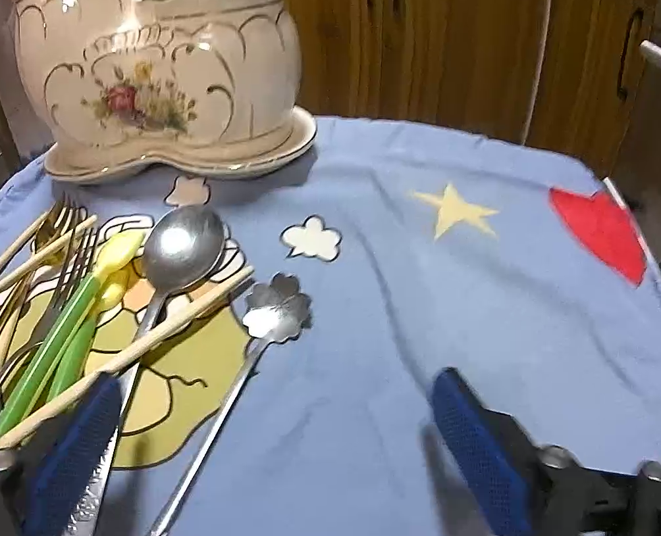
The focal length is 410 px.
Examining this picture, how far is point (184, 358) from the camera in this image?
147 millimetres

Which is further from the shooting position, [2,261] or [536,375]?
[2,261]

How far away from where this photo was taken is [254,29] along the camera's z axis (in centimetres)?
16.8

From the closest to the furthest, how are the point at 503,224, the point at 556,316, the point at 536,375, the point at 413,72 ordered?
the point at 536,375, the point at 556,316, the point at 503,224, the point at 413,72

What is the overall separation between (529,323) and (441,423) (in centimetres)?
7.4

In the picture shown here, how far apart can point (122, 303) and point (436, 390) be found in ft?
0.450

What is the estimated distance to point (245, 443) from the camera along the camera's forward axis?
12.4cm

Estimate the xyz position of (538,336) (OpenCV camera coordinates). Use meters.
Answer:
(0.090, 0.029, 0.156)

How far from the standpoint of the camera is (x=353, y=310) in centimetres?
16.8

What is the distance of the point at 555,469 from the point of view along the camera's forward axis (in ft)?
0.228

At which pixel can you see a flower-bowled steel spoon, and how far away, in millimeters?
[279,308], 167 millimeters

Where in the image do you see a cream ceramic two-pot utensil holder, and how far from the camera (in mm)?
(159, 78), 174 mm

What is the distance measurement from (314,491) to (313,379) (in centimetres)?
4.2

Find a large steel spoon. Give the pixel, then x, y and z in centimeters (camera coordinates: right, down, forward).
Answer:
[180, 250], at (-6.7, -0.8, 17.3)

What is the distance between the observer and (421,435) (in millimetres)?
128

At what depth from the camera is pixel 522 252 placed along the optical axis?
19.3cm

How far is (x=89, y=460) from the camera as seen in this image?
8.0cm

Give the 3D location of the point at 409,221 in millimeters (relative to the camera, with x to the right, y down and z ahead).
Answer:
(42, -24, 208)

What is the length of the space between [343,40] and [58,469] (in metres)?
1.036

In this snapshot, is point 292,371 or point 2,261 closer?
point 292,371

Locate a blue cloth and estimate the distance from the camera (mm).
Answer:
[410, 362], 149 mm
